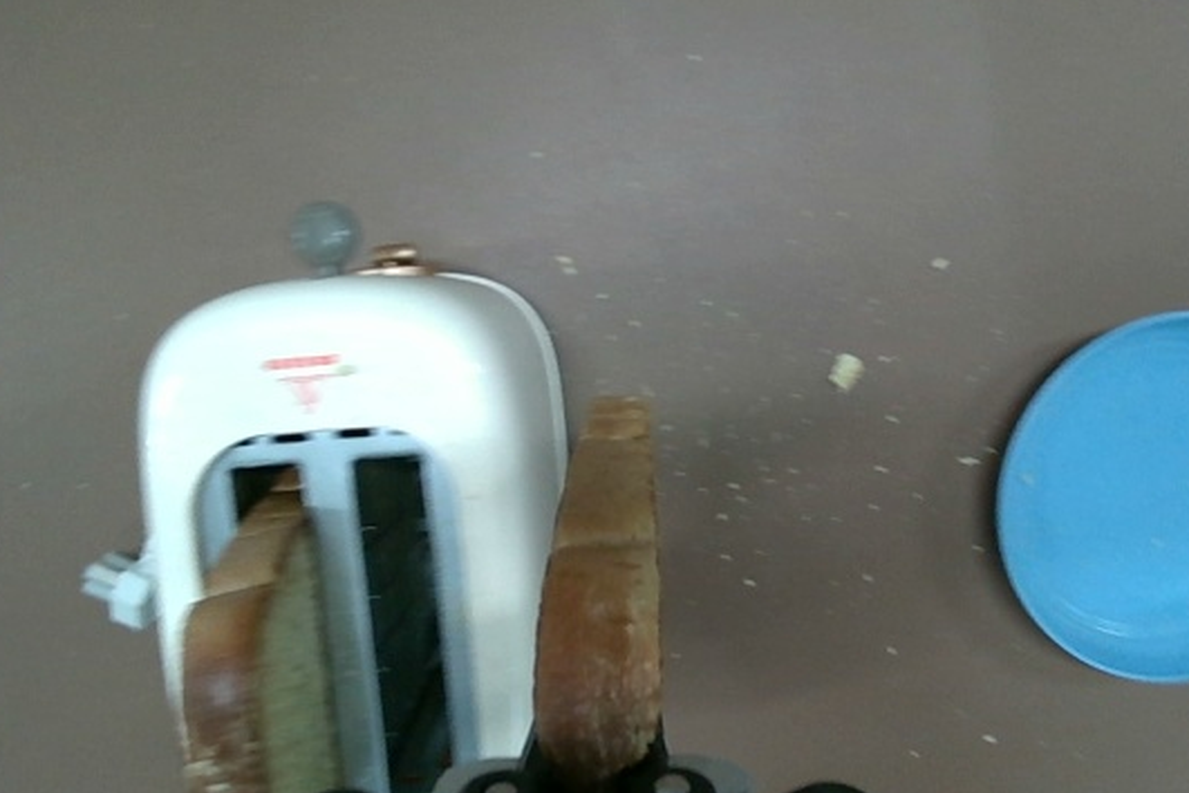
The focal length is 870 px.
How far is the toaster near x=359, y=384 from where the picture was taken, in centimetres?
About 28.8 centimetres
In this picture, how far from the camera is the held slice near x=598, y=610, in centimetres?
About 12.2 centimetres
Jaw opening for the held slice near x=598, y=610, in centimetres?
About 1.7 centimetres
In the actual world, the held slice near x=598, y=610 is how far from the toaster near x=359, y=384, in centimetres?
About 19.3 centimetres
